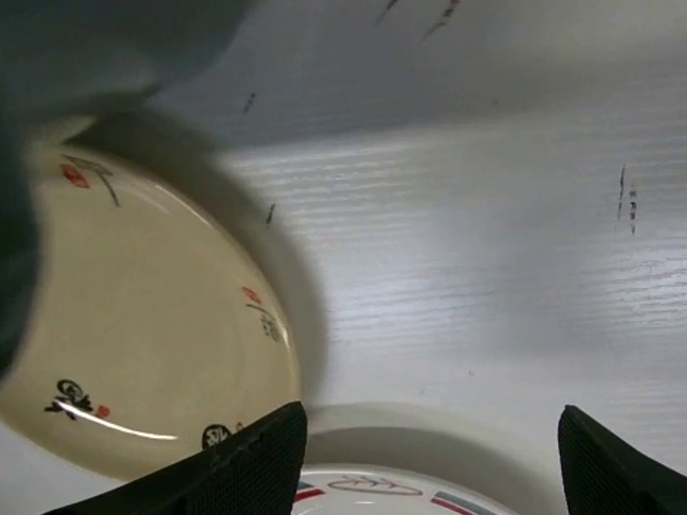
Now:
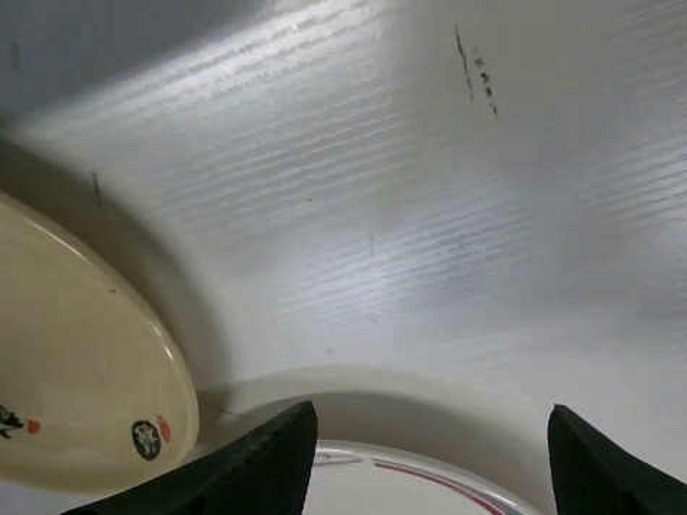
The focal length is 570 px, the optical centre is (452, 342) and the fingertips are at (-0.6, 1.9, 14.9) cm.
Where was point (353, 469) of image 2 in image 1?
[408, 500]
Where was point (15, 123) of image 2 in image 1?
[224, 154]
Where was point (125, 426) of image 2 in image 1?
[199, 427]
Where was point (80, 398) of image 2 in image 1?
[165, 393]
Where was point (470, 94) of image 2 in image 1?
[617, 214]
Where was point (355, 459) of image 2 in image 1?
[416, 491]
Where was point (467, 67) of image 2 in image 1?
[622, 195]
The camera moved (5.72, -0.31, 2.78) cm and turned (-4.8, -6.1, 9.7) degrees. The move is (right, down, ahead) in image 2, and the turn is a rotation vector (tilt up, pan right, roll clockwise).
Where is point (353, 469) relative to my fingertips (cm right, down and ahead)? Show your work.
Same point in image 1: (408, 500)
Lens distortion: small
Corrected for the turn = (408, 500) rotated by (4.8, 6.1, -9.7) degrees = (492, 450)
Disparity in x = 492 - 353 = 139 px
Pixels from centre = 492 - 452 = 40 px
Depth = (focal length * move right - pixels from centre * move ahead) / disparity = (570 * 5.72 - 40 * 2.78) / 139 = (3260.4 - 111.2) / 139 = 3149.2 / 139 = 22.7 cm
Right of the camera = (x - centre x) * depth / focal length = (353 - 452) * 22.7 / 570 = -3.9 cm
Down from the camera = (y - centre y) * depth / focal length = (469 - 342) * 22.7 / 570 = 5.1 cm
From the fingertips = (right, down, depth) - fingertips = (-3.9, 5.1, 22.7) - (-0.6, 1.9, 14.9) = (-3.3, 3.2, 7.8) cm
Would closing now pinch that exact spot? no
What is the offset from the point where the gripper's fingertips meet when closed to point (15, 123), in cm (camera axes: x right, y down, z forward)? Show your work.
Same point in image 1: (224, 154)
Lens distortion: small
Corrected for the turn = (224, 154) rotated by (4.8, 6.1, -9.7) degrees = (255, 144)
Disparity in x = 255 - 15 = 240 px
Pixels from centre = 255 - 452 = -197 px
Depth = (focal length * move right - pixels from centre * move ahead) / disparity = (570 * 5.72 - (-197) * 2.78) / 240 = (3260.4 - (-547.66)) / 240 = 3808.06 / 240 = 15.9 cm
Right of the camera ≈ -12.4 cm
Down from the camera ≈ -6.2 cm
From the fingertips = (right, down, depth) - fingertips = (-12.4, -6.2, 15.9) - (-0.6, 1.9, 14.9) = (-11.8, -8.1, 1.0) cm
Would closing now pinch that exact spot? no
